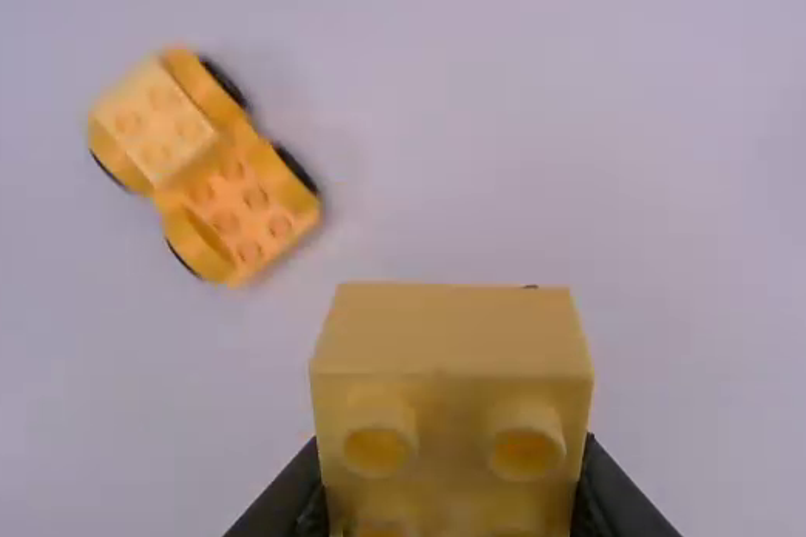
(1) If the gripper ignored the item closer to the image's top edge, which of the block at (451, 389) or the yellow car at (173, 135) would it pick?
Solution: The block.
(2) Which sideways nudge to the yellow car at (173, 135) is the risky one with the block at (451, 389) nearby, right or left from the camera's view?
Solution: Right.
(3) Would a person facing the camera need to reach to their left to get the yellow car at (173, 135)?
Solution: No.
